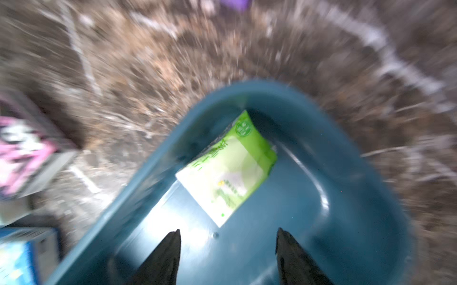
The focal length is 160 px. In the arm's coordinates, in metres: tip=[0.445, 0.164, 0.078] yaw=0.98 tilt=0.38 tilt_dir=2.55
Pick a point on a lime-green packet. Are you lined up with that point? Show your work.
Lime-green packet: pixel (221, 178)
Where the gripper would land: (227, 212)
Offset right in the picture: about -0.005 m
Offset up in the picture: about 0.026 m
Picture right, in the arm's axes = (cos(yaw), sin(yaw)) = (cos(0.98), sin(0.98)) = (0.557, 0.830)
Picture up, in the arm's axes = (-sin(yaw), cos(yaw)) = (-0.830, 0.557)
Move = offset right * picture right + offset up * picture up = -0.005 * (0.557, 0.830) + 0.026 * (-0.830, 0.557) = (-0.024, 0.010) m
Goal = tip + move = (0.445, 0.164) + (-0.024, 0.010) = (0.421, 0.174) m
Distance to move = sqrt((-0.024)^2 + 0.010^2) = 0.026 m
Lined up (within 0.02 m)? 0.026 >= 0.02, so no
